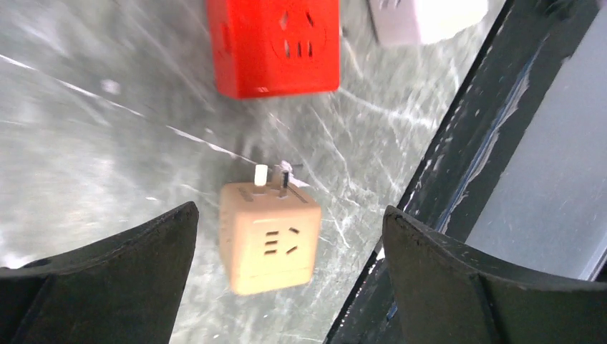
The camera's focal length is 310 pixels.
Prompt: Along the tool's pointing axis, how far past the tip is the red plug in centimeters?
Response: 6.5 centimeters.

Prompt: What's the approach-axis offset to the beige socket from the fingertips in centimeters?
Response: 1.2 centimeters.

Prompt: My fingers vs the red plug: how far apart, left to right in centimeters?
Response: Left 0.8 centimeters.

Prompt: What left-right shift would put the TCP in line with the beige socket in centimeters?
Response: Left 1.3 centimeters.

